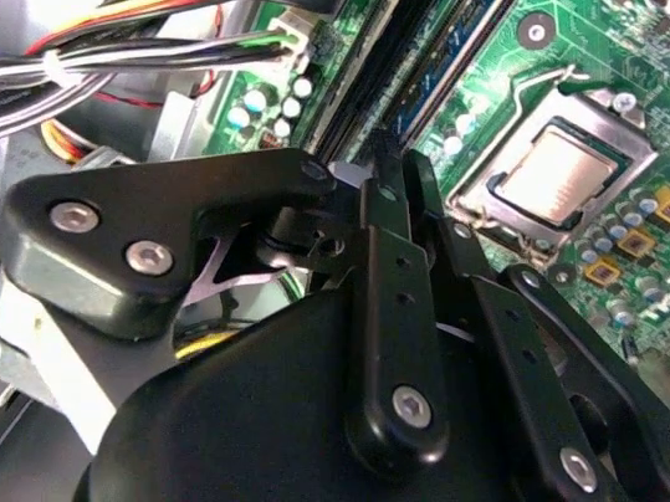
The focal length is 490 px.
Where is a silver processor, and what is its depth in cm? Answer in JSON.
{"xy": [564, 172], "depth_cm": 17.5}
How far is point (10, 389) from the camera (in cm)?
17.0
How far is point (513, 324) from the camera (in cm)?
9.2
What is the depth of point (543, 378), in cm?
8.2
